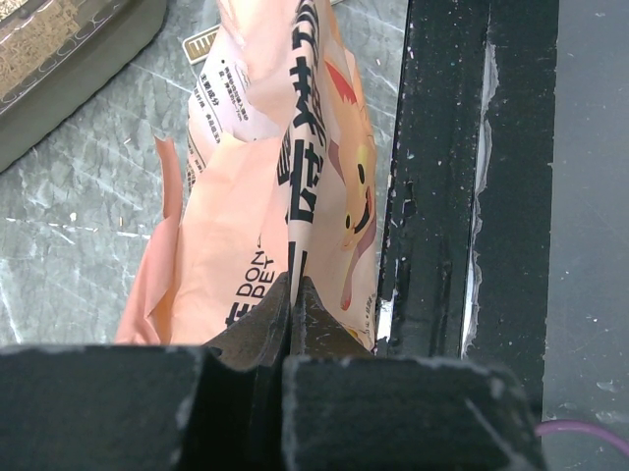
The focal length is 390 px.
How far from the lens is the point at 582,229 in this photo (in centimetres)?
27.5

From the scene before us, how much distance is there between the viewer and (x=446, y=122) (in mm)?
298

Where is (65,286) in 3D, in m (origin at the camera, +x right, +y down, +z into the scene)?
(-0.202, 0.039, 0.310)

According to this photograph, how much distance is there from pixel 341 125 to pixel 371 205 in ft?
0.155

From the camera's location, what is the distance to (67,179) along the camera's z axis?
323 millimetres

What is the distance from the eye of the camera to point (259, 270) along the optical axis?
16.2 cm

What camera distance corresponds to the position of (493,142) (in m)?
0.289

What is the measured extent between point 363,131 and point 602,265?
21.3 centimetres

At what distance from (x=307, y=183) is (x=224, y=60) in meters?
0.115

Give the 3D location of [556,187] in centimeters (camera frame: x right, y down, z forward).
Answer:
(17.9, -3.7, 28.1)

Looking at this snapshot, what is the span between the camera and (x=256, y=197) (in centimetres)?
17.9

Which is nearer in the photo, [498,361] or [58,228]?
[498,361]

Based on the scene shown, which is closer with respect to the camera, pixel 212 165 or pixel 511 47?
pixel 212 165

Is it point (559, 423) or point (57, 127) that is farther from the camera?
point (57, 127)

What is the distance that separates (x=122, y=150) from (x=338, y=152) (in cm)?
23.7

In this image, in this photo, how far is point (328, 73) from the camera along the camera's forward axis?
6.46 inches

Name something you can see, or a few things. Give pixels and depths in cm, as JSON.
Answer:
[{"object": "bag", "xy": [256, 196], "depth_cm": 17.9}]

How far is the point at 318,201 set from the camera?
143 millimetres
